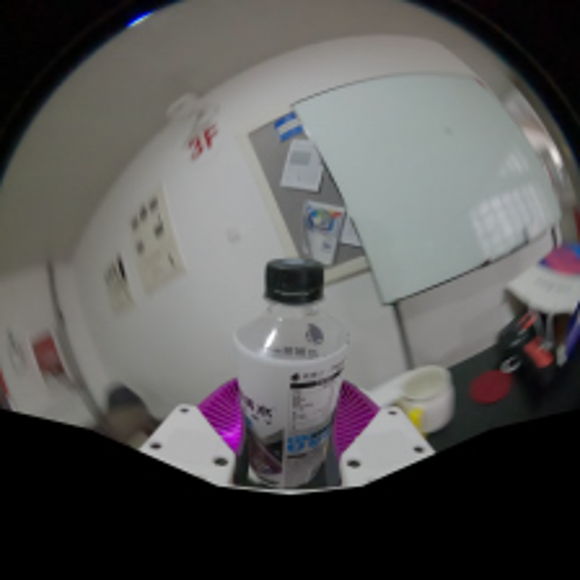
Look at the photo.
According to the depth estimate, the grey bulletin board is 111.3 centimetres from the camera.
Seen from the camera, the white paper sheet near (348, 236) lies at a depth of 107.5 centimetres.
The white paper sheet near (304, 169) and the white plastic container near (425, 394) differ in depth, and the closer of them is the white plastic container.
